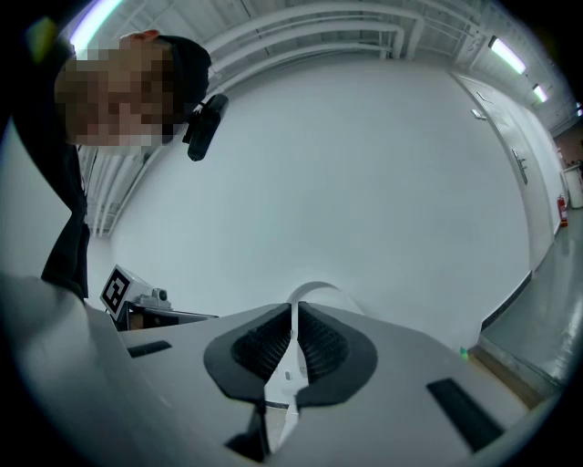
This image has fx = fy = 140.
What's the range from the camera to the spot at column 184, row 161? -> 0.914 m
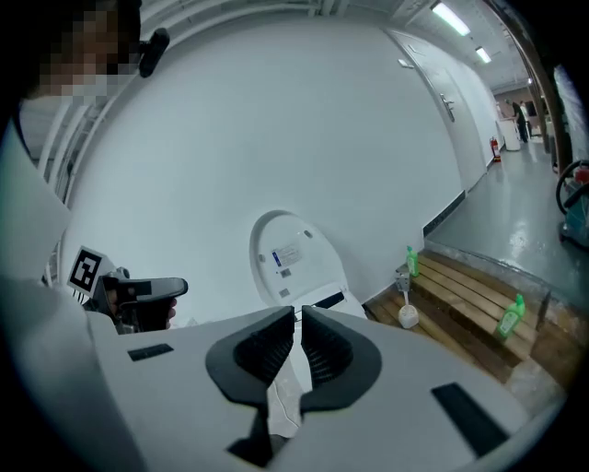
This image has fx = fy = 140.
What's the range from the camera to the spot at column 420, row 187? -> 0.821 m
